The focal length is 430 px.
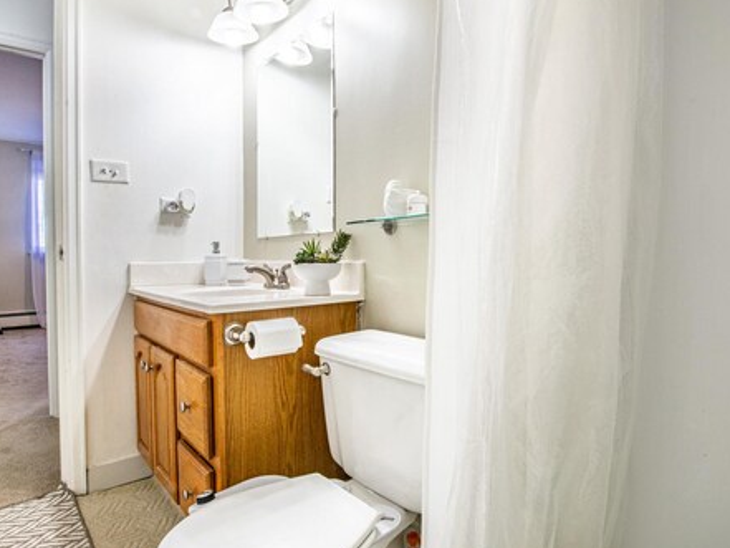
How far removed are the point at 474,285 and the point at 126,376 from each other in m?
1.80

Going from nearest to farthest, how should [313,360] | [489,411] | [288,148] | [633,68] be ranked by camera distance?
[489,411]
[633,68]
[313,360]
[288,148]

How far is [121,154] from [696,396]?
212cm

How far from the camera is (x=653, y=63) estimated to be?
0.71 m

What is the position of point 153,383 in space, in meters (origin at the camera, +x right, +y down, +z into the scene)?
(-0.77, 0.40, 1.64)

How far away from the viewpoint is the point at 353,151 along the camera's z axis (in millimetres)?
1518

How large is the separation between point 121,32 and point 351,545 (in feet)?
6.95

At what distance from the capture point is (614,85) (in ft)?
2.24

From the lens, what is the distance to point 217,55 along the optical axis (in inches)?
82.5

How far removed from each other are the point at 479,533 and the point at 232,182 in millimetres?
1945

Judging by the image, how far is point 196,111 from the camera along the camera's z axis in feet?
6.74

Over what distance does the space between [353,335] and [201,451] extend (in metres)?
0.54

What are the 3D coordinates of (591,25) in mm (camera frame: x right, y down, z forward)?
(371, -406, 657)

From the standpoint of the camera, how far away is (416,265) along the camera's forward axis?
127cm

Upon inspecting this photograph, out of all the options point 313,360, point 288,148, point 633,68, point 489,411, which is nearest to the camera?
point 489,411

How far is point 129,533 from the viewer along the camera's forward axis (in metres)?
1.53

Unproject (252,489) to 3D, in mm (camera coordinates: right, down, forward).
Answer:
(-259, 502, 1033)

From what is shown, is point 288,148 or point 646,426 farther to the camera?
point 288,148

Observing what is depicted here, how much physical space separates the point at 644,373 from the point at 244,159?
1.94 metres

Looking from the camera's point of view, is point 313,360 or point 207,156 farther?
point 207,156

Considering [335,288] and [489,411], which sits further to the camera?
[335,288]

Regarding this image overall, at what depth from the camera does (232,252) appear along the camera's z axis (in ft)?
7.17

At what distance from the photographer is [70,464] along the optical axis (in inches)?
71.5
